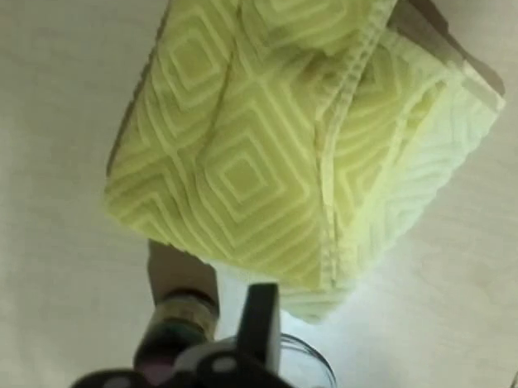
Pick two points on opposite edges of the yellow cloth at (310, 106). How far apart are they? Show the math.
Real size ≈ 19.6 cm
Edge pixels: (162, 29), (447, 178)
Size in the image = sqrt((447 - 162)^2 + (178 - 29)^2) = 322 px
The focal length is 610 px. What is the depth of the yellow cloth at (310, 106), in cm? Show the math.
Depth = focal length * real size / size in the image = 610 * 19.6 / 322 = 37.1 cm
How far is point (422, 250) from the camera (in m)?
0.439
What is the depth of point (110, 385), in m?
0.105
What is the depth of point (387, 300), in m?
0.457
